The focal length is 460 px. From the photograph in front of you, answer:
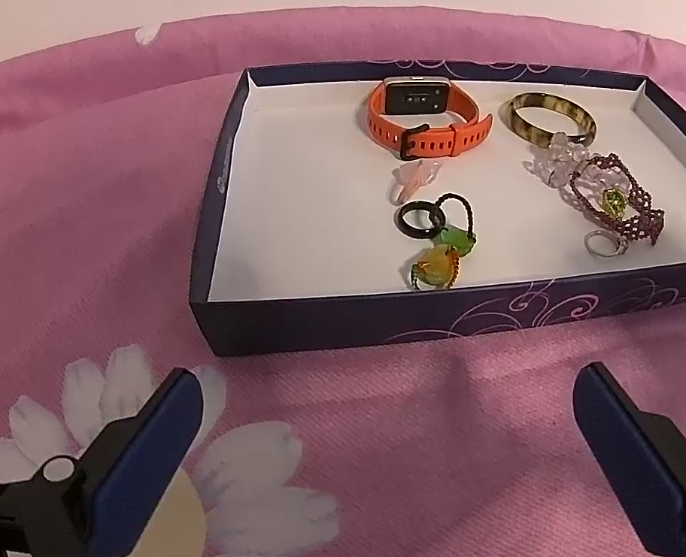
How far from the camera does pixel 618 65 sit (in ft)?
1.08

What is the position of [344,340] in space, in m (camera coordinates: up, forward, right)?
(-0.022, 0.164, 0.001)

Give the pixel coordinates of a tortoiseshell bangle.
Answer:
(552, 116)

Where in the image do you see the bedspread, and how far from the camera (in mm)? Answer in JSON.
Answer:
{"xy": [7, 244], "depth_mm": 207}

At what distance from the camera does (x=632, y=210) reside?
21.6 centimetres

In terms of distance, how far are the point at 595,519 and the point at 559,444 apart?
3.1cm

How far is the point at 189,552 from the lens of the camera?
0.12m

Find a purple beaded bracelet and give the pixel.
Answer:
(616,203)

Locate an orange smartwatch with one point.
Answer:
[428,120]

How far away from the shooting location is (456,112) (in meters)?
0.27

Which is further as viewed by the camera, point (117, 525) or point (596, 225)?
point (596, 225)

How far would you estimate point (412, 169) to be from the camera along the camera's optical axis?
22.3 cm

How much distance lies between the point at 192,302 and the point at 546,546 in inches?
5.39

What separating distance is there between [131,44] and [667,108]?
1.357 ft

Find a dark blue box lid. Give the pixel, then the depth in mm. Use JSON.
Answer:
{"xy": [458, 323], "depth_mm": 161}

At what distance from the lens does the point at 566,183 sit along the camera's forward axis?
22.4 centimetres

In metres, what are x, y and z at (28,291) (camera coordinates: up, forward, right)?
(-0.009, 0.186, -0.152)

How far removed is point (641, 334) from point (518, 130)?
0.492 feet

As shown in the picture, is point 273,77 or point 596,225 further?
point 273,77

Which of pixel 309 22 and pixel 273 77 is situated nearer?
pixel 273 77

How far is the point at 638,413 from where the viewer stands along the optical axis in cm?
8.0

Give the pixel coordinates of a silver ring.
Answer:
(601,244)

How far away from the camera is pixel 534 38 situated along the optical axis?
0.32 metres
